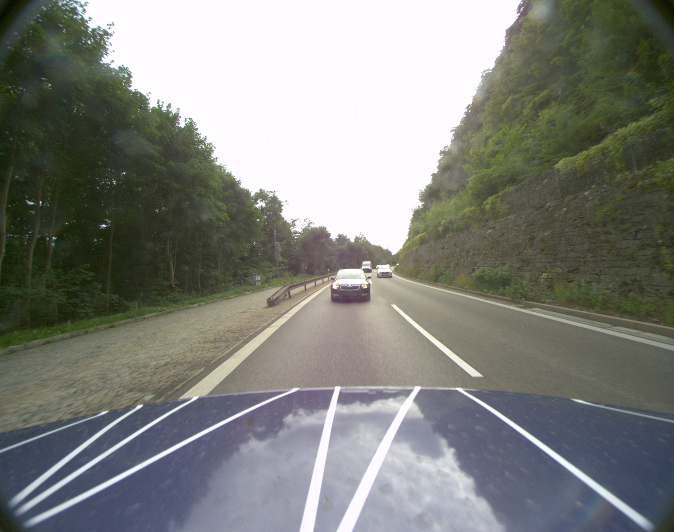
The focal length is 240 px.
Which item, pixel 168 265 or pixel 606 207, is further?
pixel 168 265

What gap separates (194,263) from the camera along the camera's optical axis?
20.4 metres

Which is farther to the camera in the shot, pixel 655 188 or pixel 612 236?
pixel 612 236

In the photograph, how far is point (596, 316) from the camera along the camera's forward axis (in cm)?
611

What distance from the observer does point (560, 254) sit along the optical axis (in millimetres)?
8486

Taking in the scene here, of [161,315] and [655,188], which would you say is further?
[161,315]

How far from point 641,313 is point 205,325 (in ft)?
39.7

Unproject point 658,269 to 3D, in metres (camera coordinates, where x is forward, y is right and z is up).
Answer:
(5.69, 7.71, -0.02)

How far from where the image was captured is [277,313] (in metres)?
8.86

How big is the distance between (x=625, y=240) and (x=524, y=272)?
363 centimetres

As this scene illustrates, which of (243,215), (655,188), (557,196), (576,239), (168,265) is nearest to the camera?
(655,188)

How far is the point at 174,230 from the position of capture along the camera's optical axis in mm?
16480

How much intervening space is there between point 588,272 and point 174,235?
70.5 feet

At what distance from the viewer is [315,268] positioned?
5775cm

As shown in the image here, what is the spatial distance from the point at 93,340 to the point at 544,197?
60.2 ft

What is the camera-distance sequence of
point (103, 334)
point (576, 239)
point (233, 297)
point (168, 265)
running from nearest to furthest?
point (576, 239) → point (103, 334) → point (168, 265) → point (233, 297)

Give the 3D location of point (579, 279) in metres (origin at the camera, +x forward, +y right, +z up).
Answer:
(7.58, 7.72, -0.36)

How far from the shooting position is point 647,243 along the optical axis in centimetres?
614

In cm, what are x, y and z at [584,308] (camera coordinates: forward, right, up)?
(698, 727, -116)

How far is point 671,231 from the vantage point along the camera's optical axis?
5.62 m

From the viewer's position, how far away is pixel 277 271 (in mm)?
42262

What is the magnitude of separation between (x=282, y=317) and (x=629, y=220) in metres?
10.5

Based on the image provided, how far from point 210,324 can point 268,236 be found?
44.2m
